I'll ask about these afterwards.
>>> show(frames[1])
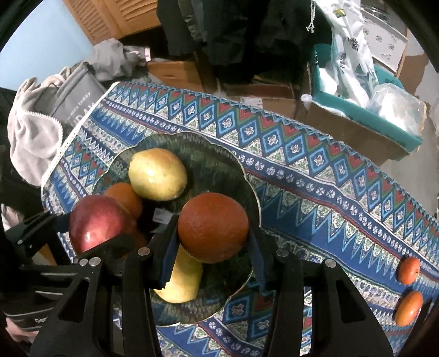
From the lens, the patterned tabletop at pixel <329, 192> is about 0.162 m away.
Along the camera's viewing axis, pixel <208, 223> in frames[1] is 0.093 m out.
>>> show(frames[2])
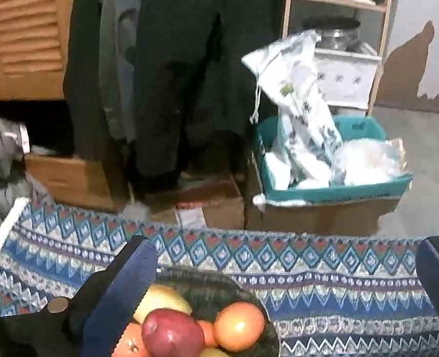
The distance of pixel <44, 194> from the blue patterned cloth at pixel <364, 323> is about 1.000 m.
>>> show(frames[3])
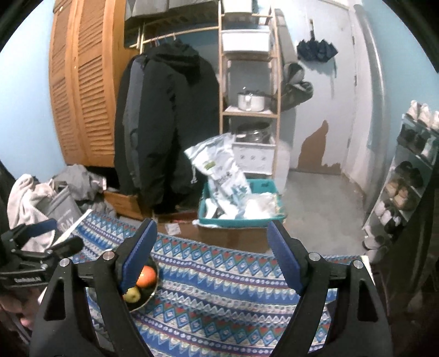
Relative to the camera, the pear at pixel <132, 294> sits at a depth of 0.320 m.
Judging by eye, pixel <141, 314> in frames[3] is 0.308 m from the camera.
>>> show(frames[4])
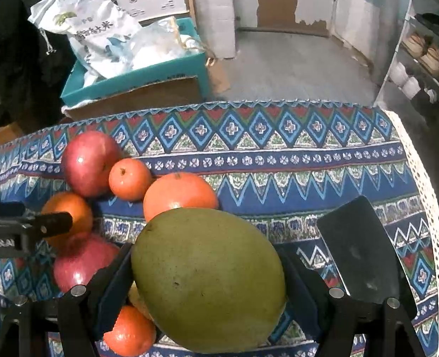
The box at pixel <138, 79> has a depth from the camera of 0.416 m.
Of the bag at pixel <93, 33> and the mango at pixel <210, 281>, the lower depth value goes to the mango.
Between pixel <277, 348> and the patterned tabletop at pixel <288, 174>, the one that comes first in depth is pixel <277, 348>.
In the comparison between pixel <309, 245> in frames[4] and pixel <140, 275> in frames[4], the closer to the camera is pixel <140, 275> in frames[4].
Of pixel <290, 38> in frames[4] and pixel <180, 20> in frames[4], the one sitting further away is pixel <290, 38> in frames[4].
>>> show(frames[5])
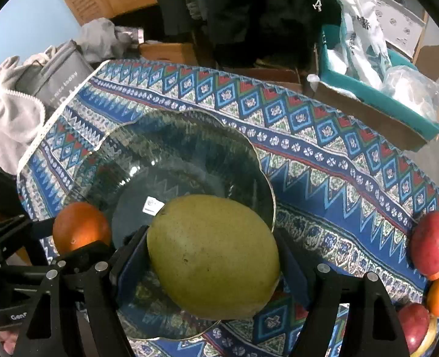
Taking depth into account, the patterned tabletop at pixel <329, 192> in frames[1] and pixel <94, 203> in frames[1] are 0.239 m apart.
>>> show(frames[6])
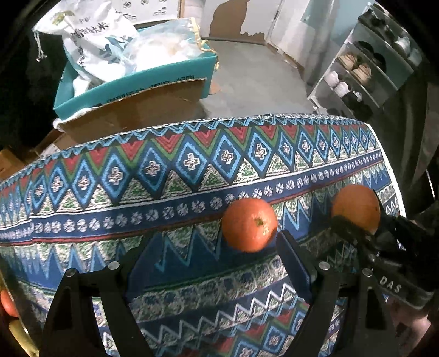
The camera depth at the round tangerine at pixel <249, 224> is 0.116 m.
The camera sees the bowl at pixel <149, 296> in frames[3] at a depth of 0.325 m.
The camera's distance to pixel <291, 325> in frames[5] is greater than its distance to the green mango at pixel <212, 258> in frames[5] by 0.047 m.
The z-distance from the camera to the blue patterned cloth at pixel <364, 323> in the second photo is 0.380 m.
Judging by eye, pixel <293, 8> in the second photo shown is 0.963 m from the camera.
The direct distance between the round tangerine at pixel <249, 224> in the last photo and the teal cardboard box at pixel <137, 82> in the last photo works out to 0.304 m.
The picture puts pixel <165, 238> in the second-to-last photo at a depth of 0.083 m.
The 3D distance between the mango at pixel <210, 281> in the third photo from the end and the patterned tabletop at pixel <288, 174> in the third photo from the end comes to 0.185 m.
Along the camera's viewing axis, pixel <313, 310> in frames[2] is 0.396 m out.
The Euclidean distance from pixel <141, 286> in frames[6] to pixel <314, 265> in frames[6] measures 0.090 m.
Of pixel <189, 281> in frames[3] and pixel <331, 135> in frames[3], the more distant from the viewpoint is pixel <331, 135> in frames[3].
